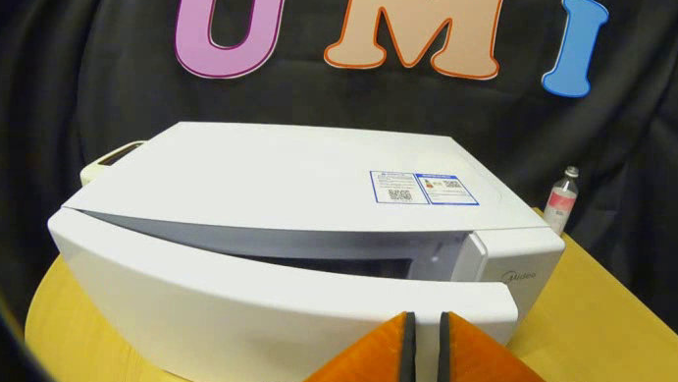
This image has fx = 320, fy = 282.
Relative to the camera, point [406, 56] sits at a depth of 55.9 cm.
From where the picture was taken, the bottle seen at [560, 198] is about 49.2 cm away.
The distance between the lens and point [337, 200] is 23.3 cm.
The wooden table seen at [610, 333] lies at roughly 29.6 cm from the camera.
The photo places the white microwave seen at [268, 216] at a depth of 21.0 cm.
